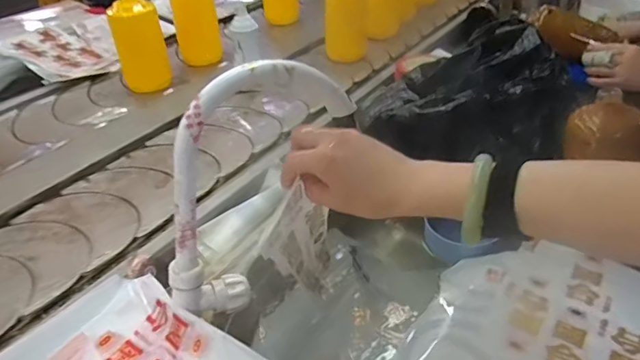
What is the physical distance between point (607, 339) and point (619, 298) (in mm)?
62

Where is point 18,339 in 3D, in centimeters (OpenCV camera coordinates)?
(-31.2, 16.6, 52.0)

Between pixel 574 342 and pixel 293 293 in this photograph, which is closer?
pixel 574 342

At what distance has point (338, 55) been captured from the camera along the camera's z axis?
3.649ft

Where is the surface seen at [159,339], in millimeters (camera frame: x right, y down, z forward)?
(-166, 165, 519)

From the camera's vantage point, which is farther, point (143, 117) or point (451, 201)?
point (143, 117)

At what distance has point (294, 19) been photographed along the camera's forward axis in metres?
1.33

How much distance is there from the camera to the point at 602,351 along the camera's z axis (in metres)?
0.51

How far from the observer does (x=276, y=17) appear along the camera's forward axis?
131.8 cm

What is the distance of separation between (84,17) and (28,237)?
88.4 centimetres

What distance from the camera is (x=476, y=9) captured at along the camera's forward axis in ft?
4.10

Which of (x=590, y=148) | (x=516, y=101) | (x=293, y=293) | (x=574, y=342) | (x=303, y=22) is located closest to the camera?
(x=574, y=342)

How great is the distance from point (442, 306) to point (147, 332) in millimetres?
321

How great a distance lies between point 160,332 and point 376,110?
43.7 centimetres

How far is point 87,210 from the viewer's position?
0.70m

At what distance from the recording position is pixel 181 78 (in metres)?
1.10

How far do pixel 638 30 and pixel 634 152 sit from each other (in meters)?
0.59

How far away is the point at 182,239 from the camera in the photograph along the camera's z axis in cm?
49.2

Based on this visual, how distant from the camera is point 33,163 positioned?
816 mm

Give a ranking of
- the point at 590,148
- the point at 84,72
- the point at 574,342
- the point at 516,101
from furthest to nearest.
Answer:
the point at 84,72 → the point at 516,101 → the point at 590,148 → the point at 574,342

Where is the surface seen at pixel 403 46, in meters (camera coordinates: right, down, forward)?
(0.192, -0.305, 1.149)

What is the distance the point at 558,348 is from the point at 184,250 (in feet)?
1.28

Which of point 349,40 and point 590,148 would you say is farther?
point 349,40
